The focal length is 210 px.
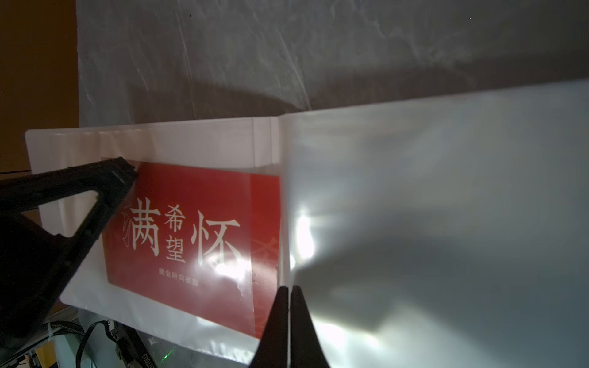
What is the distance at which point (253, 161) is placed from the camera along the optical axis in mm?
111

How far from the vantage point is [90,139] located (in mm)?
145

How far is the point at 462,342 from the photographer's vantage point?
3.27 inches

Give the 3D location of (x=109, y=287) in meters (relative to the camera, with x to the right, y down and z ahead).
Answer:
(-0.133, 0.075, 0.154)

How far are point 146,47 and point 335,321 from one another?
0.794 feet

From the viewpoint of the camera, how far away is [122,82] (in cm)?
21.3

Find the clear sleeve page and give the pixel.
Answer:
(446,191)

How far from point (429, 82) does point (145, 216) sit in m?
0.166

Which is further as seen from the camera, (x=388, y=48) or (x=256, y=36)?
(x=256, y=36)

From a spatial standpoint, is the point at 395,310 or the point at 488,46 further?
the point at 395,310

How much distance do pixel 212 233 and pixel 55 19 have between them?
1.157ft

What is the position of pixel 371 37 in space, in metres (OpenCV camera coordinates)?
(0.036, -0.058, 0.090)

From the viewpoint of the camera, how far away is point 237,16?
125 mm

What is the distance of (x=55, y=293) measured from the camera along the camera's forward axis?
99 mm

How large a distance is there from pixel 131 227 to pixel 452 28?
0.636 feet

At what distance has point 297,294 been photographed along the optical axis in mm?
86

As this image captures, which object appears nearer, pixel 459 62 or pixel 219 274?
pixel 459 62

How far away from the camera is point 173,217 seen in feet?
0.414
